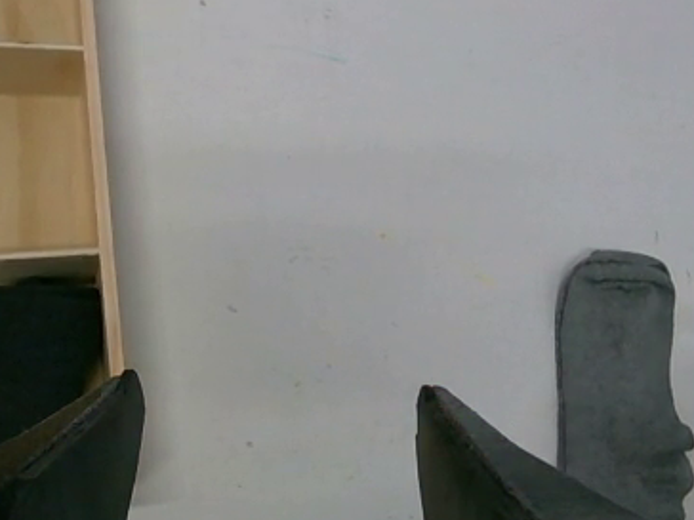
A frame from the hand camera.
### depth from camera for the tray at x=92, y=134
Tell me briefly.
36.5 cm.

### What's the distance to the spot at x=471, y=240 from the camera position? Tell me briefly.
Maybe 48.7 cm.

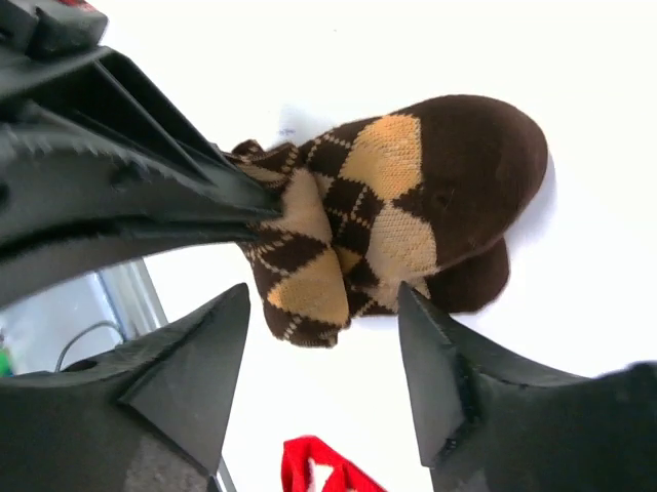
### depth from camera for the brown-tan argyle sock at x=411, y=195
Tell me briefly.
14.2 cm.

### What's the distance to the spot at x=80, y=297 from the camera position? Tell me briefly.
Maybe 40.4 cm.

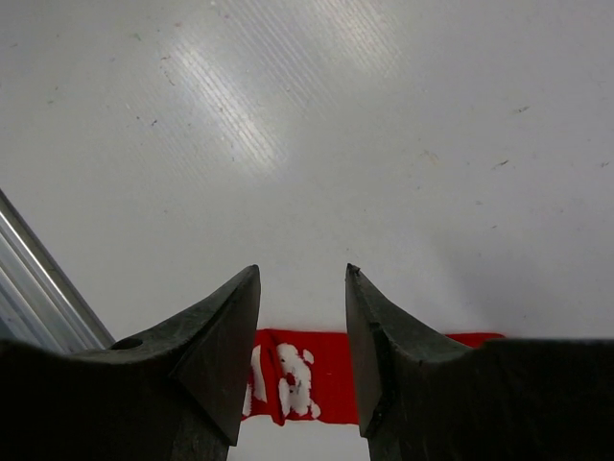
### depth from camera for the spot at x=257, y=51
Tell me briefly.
28.1 cm.

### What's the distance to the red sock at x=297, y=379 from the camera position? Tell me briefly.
Maybe 31.6 cm.

